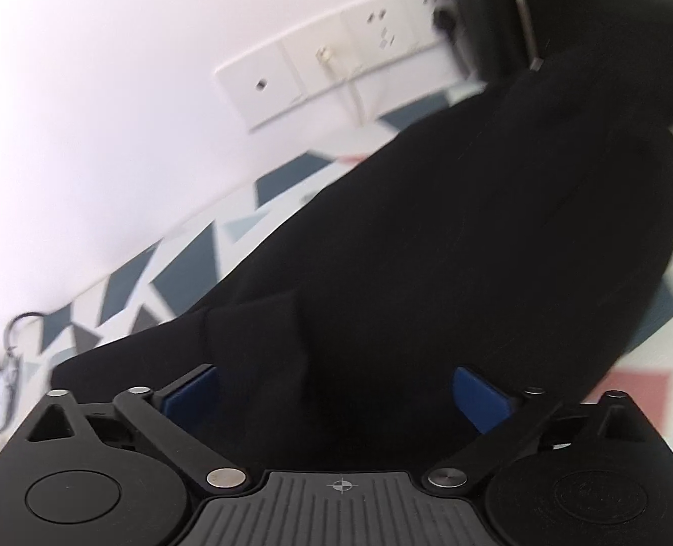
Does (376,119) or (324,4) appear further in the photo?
(376,119)

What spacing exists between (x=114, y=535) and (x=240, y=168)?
1.524ft

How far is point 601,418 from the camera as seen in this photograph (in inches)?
2.64

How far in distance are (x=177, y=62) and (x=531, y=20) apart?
1.482 feet

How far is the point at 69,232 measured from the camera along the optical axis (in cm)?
43.7

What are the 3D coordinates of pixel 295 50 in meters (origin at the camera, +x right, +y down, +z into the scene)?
(-0.048, -0.260, 0.383)

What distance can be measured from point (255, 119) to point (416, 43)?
225 millimetres

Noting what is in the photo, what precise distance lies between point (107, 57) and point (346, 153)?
1.046ft

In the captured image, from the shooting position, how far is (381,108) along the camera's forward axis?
0.453 meters

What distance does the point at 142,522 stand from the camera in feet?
0.136

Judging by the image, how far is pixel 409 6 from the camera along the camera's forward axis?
14.63 inches

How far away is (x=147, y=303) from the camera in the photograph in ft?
1.386

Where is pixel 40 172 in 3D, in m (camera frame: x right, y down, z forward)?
(-0.394, -0.137, 0.372)

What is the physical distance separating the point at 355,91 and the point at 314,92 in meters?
0.052

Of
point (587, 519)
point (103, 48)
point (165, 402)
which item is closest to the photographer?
point (587, 519)

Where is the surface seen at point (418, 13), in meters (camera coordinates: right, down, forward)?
(0.100, -0.324, 0.378)

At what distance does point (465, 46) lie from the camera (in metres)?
0.406

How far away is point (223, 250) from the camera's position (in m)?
0.419

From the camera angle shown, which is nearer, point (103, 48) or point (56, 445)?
point (56, 445)

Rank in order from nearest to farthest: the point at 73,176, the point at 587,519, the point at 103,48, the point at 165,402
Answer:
the point at 587,519
the point at 165,402
the point at 103,48
the point at 73,176

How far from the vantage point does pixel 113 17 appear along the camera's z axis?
0.294 metres

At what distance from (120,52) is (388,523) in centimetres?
47.7
